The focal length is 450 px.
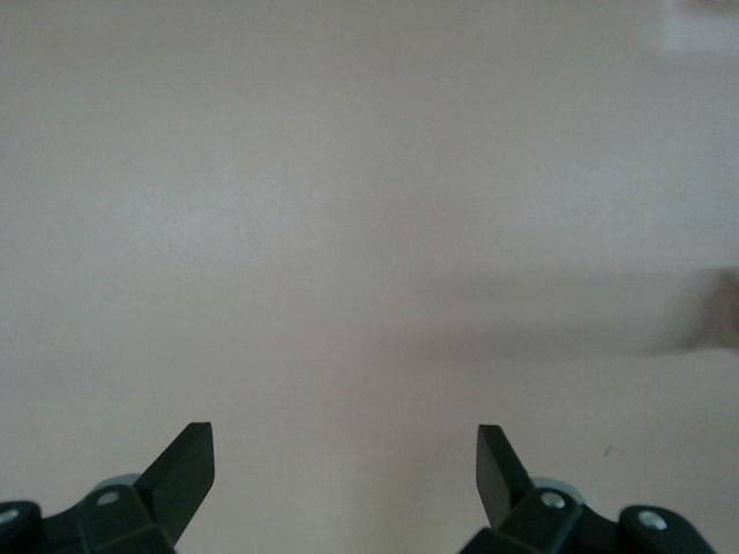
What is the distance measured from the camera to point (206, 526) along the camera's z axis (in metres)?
0.662

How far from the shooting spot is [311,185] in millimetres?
620

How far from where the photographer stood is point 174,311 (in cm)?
63.0

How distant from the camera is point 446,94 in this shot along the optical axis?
24.18 inches

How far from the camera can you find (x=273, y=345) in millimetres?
639

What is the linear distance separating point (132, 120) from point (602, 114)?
2.132 feet

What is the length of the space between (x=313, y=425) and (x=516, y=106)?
53.7 cm

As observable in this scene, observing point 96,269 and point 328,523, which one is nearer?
point 96,269

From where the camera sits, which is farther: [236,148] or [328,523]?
[328,523]

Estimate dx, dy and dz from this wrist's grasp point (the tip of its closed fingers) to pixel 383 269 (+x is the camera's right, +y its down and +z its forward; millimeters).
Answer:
(26, -80, 469)

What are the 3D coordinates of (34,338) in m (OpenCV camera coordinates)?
(-0.480, 0.080, 0.628)

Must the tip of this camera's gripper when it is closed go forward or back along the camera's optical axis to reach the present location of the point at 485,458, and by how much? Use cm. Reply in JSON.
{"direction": "back", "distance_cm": 2.4}

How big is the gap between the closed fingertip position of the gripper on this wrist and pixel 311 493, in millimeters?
563

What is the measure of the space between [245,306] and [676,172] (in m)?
0.642

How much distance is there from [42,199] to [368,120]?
46.3 cm

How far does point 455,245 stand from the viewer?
0.633 m

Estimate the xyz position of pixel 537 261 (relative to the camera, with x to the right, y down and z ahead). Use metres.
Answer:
(0.235, -0.029, 0.639)

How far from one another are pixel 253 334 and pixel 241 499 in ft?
0.821

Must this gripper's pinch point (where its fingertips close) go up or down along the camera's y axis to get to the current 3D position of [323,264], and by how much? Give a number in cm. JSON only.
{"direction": "up", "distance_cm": 8.6}

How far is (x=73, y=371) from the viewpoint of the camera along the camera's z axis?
63.4 cm

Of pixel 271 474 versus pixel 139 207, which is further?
pixel 271 474

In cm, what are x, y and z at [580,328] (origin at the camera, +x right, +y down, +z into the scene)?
(30.2, 6.8, 64.9)

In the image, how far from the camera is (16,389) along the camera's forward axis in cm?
63.4

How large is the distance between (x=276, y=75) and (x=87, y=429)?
572 millimetres

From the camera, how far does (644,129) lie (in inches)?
24.65
